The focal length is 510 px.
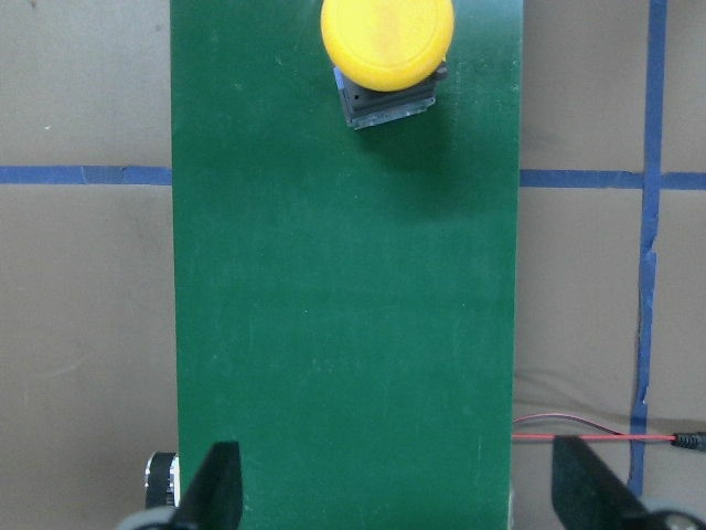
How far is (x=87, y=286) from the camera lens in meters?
0.29

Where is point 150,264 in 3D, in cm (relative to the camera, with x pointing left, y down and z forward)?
(11.7, 0.0, 29.5)

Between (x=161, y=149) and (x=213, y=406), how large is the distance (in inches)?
5.89

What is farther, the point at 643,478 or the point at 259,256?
the point at 643,478

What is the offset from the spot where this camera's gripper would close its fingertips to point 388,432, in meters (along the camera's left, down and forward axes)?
(-0.003, 0.017, 0.070)

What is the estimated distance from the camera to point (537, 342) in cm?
30.0

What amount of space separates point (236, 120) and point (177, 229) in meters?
0.05

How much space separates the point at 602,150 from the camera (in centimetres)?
29.1

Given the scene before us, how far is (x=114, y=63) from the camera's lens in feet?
0.94

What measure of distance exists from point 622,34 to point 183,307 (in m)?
0.28

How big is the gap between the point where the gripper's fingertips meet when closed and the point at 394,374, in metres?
0.07

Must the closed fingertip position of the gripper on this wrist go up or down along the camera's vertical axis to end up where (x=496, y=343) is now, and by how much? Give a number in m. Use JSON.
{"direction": "up", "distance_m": 0.023}

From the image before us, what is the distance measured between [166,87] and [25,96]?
79 mm

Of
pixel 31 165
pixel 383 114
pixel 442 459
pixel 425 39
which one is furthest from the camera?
pixel 31 165

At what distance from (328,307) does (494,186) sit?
89mm

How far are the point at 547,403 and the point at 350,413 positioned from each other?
0.453 ft

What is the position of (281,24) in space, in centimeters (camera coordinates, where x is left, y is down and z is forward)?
(3.1, -10.1, 21.6)

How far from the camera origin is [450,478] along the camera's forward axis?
0.23m

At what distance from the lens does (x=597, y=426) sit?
0.30 meters

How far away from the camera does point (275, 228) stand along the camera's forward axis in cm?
22.2

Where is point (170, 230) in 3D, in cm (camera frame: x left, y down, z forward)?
(10.6, -2.0, 29.3)

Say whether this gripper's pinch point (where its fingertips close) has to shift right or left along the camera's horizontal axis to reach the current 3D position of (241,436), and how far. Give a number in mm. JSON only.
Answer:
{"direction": "left", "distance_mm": 63}

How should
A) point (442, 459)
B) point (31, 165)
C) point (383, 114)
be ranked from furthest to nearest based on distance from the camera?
1. point (31, 165)
2. point (442, 459)
3. point (383, 114)

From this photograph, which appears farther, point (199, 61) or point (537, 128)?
point (537, 128)

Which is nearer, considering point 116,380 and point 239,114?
point 239,114

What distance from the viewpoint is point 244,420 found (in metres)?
0.23

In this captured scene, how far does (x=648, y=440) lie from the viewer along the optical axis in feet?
1.00
